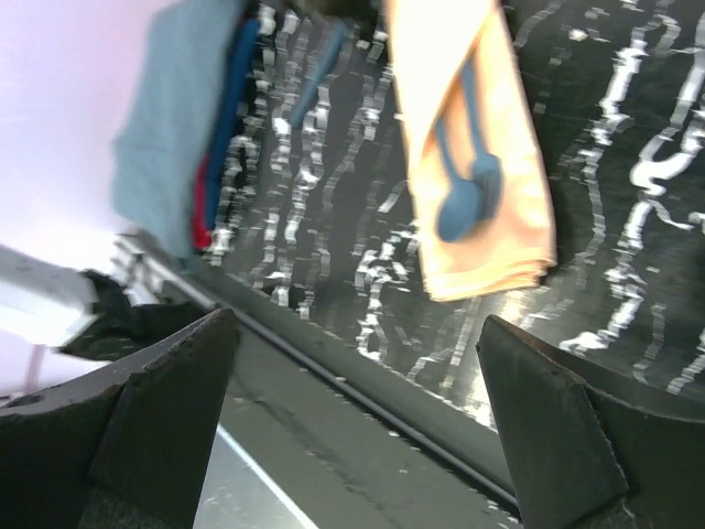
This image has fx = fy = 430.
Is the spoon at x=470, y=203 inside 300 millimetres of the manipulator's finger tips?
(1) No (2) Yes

2

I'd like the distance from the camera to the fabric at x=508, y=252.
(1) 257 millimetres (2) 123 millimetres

1

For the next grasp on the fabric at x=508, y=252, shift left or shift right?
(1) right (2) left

1

